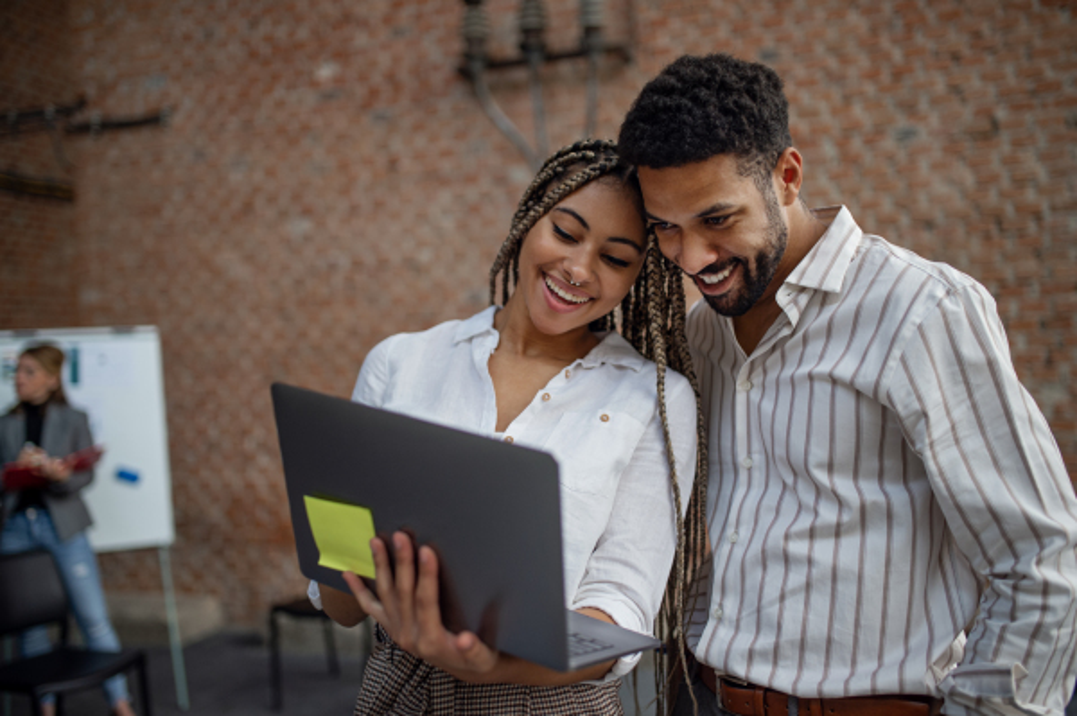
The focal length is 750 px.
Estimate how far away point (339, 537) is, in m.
1.02
